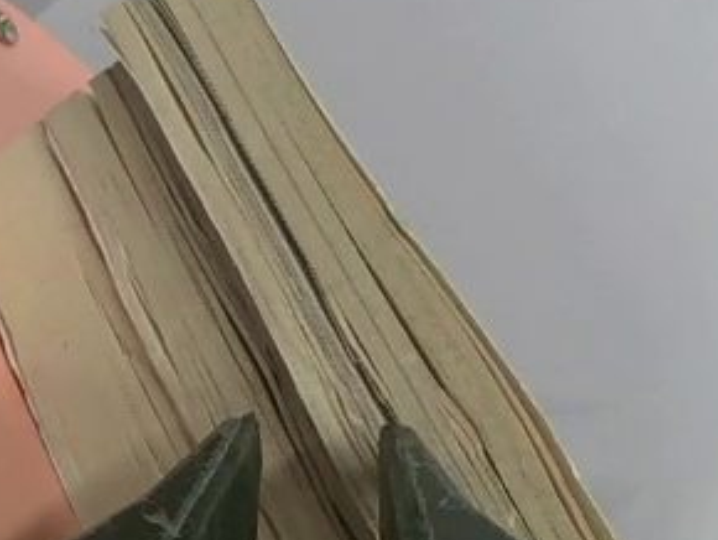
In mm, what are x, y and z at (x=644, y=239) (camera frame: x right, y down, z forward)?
(197, -21, 670)

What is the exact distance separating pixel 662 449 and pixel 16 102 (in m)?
0.57

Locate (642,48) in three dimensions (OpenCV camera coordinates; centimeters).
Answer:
(18.7, -14.5, 64.8)

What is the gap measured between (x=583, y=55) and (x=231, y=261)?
539 millimetres

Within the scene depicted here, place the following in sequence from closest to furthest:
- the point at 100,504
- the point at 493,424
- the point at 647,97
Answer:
1. the point at 493,424
2. the point at 100,504
3. the point at 647,97

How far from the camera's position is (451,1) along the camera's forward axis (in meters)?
0.66

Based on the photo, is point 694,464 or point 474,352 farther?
point 694,464

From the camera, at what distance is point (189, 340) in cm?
17.1

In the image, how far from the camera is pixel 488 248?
68.7cm

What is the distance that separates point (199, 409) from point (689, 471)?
60.4cm

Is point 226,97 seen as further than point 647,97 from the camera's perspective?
No

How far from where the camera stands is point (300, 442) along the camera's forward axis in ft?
0.52

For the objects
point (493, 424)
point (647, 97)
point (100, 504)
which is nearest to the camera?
point (493, 424)

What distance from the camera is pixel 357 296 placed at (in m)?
0.15

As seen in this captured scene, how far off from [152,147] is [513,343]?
0.55 metres

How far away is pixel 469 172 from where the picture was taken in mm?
679

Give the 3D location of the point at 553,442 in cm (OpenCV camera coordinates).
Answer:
(2.9, 2.6, 14.6)

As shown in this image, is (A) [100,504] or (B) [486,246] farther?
(B) [486,246]

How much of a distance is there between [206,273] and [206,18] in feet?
0.14

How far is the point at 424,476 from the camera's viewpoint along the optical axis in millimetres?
115

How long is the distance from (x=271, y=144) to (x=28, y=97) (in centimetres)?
12.4

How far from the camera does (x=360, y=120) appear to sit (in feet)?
2.24

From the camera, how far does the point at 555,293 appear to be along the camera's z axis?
27.02 inches
